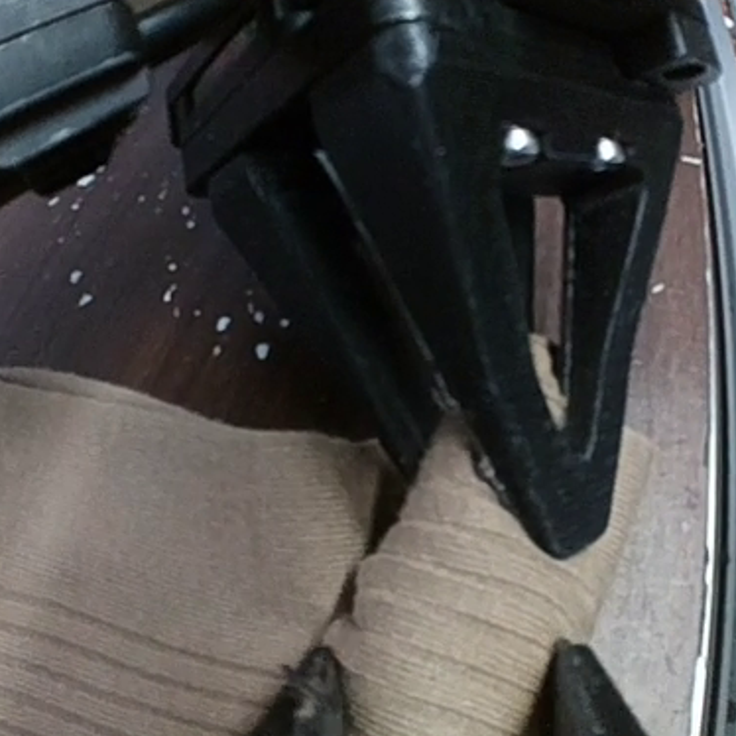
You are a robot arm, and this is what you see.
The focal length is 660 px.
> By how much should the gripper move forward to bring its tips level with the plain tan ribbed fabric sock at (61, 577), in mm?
15 millimetres
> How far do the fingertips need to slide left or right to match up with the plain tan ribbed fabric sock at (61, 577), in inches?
3.0 inches to the left
